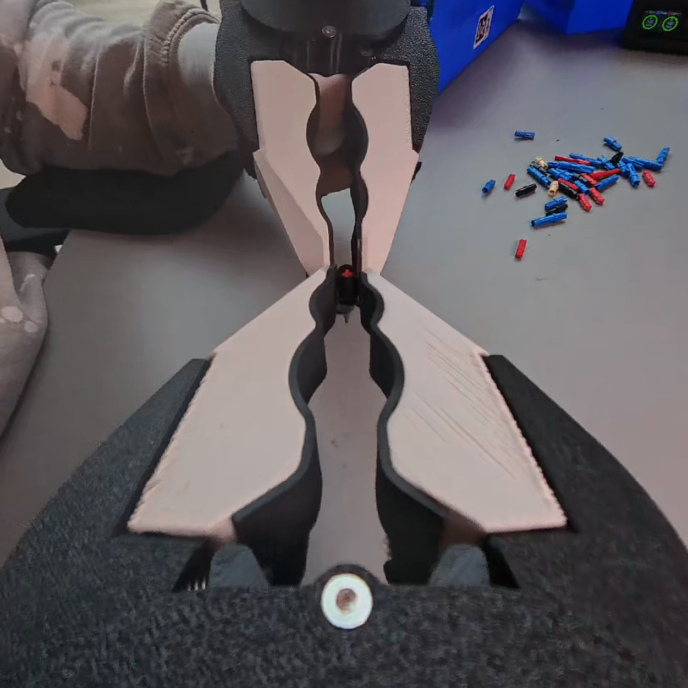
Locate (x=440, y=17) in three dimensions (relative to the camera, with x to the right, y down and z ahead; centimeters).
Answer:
(7.8, -26.4, 33.9)

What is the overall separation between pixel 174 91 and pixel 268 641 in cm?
32.2

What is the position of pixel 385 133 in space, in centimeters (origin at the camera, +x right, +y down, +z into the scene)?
(1.7, -8.4, 17.0)

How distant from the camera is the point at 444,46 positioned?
1.209 ft

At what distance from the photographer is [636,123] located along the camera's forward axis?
0.359 meters

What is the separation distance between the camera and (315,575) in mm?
183

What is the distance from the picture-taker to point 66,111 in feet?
1.003

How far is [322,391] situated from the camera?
0.231m

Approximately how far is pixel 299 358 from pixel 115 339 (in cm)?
20.7

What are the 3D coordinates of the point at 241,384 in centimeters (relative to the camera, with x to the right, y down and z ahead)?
(-2.0, 0.8, 8.9)

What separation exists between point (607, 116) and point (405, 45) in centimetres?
28.7

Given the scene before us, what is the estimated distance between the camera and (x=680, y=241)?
0.275 meters

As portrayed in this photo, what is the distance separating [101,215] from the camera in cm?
31.5

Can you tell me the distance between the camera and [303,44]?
0.176 meters

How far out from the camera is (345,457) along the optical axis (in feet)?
0.688

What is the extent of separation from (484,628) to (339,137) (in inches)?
8.38

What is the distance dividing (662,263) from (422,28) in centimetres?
20.1
